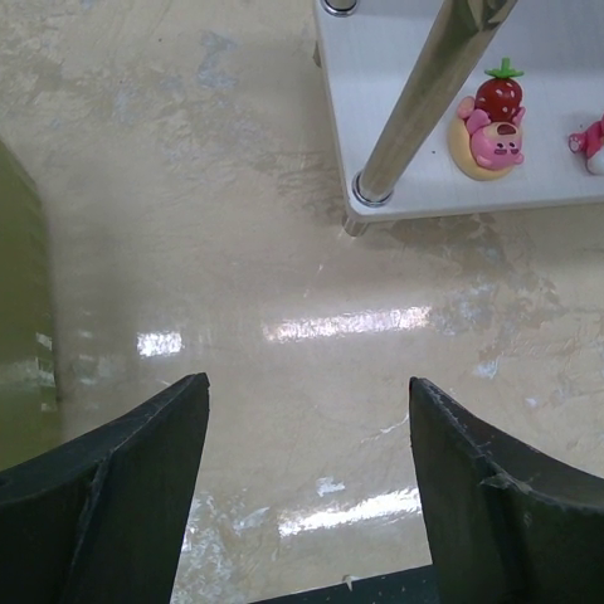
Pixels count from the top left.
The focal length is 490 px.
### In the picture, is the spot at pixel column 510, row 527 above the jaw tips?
no

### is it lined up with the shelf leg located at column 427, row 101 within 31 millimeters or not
no

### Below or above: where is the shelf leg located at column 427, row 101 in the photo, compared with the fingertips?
above

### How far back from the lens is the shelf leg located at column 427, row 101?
240 millimeters

